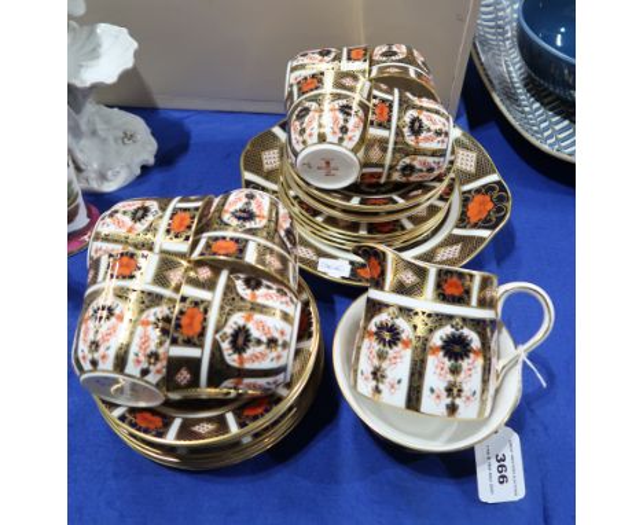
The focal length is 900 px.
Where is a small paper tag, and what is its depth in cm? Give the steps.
Position in the image: (500, 467)
Edges: (500, 429), (500, 502)
Size in the image = 502 − 429 = 73 px
Actual size ≈ 4.7 cm
Distance from the camera = focal length × actual size ÷ size in the image = 900 × 4.7 ÷ 73 = 57.9 cm
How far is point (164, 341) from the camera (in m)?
0.501
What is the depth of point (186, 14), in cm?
71.8
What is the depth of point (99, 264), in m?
0.521
